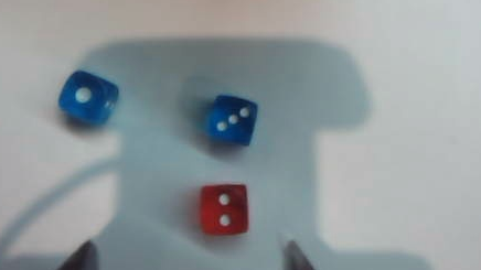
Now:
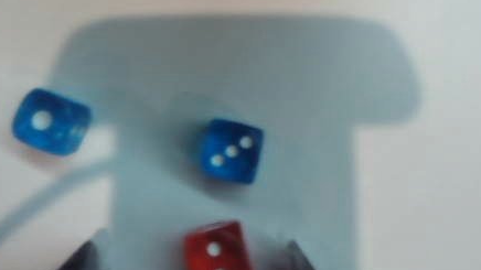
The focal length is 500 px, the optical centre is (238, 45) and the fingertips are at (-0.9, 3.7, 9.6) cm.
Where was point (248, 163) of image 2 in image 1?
[246, 130]
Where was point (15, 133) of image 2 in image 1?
[60, 105]
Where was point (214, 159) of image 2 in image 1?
[219, 125]
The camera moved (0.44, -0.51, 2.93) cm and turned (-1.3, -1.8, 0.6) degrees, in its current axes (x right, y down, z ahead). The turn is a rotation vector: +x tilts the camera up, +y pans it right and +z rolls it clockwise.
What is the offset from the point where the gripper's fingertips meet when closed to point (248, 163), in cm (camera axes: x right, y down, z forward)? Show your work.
Same point in image 1: (246, 130)
Lens distortion: small
Without the rotation = (246, 130) rotated by (1.3, 1.8, -0.6) degrees = (262, 118)
Disparity in y = 118 - 163 = -45 px
Pixels from centre = 118 - 45 = 73 px
Depth = (focal length × move down - pixels from centre × move ahead) / disparity = (500 × (-0.51) - 73 × 2.93) / (-45) = (-255 - 213.89) / (-45) = -468.89 / (-45) = 10.4 cm
Right of the camera = (x - centre x) × depth / focal length = (248 - 238) × 10.4 / 500 = 0.2 cm
Down from the camera = (y - centre y) × depth / focal length = (163 - 45) × 10.4 / 500 = 2.5 cm
From the fingertips = (right, down, depth) - fingertips = (0.2, 2.5, 10.4) - (-0.9, 3.7, 9.6) = (1.1, -1.2, 0.8) cm
Between the fingers? maybe
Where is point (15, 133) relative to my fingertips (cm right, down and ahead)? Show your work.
Same point in image 1: (60, 105)
Lens distortion: small
Without the rotation = (60, 105) rotated by (1.3, 1.8, -0.6) degrees = (78, 95)
Disparity in x = 78 - 15 = 63 px
Pixels from centre = 78 - 238 = -160 px
Depth = (focal length × move right - pixels from centre × move ahead) / disparity = (500 × 0.44 - (-160) × 2.93) / 63 = (220 - (-468.8)) / 63 = 688.8 / 63 = 10.9 cm
Right of the camera = (x - centre x) × depth / focal length = (15 - 238) × 10.9 / 500 = -4.9 cm
Down from the camera = (y - centre y) × depth / focal length = (133 - 45) × 10.9 / 500 = 1.9 cm
From the fingertips = (right, down, depth) - fingertips = (-4.9, 1.9, 10.9) - (-0.9, 3.7, 9.6) = (-4.0, -1.8, 1.3) cm
Between the fingers? no
